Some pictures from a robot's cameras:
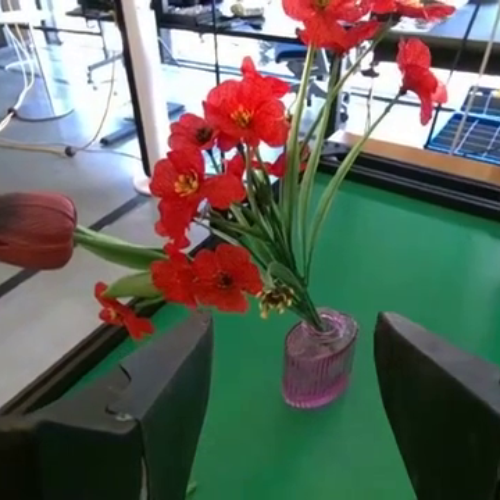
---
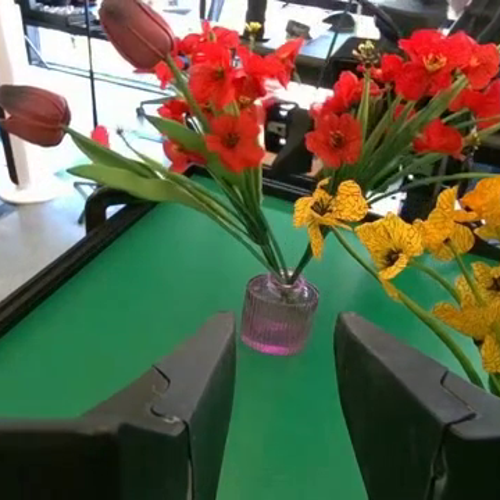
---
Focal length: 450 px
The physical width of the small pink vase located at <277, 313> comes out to 0.065m.
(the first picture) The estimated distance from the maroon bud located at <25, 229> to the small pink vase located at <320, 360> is 0.234m.
